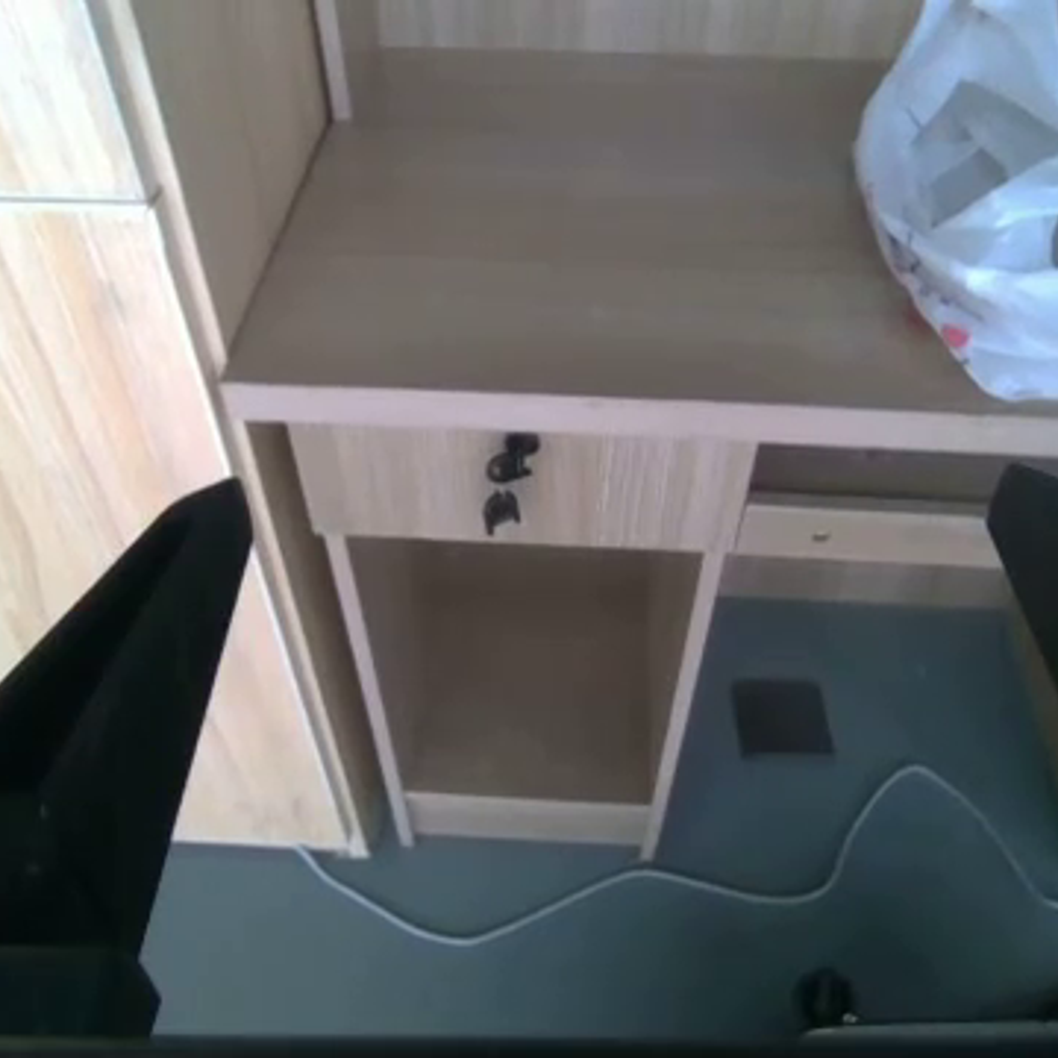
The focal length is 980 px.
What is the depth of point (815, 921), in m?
0.990
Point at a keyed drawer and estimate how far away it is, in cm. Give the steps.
Position in the image: (568, 489)
Opposite edges: (304, 479), (742, 497)
Size in the image = √((742 - 304)² + (497 - 479)²) = 438 px
True size ≈ 27.2 cm
Depth = focal length · true size / size in the image = 980 · 27.2 / 438 = 60.9 cm
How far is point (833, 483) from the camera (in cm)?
61.8
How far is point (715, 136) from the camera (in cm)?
71.8
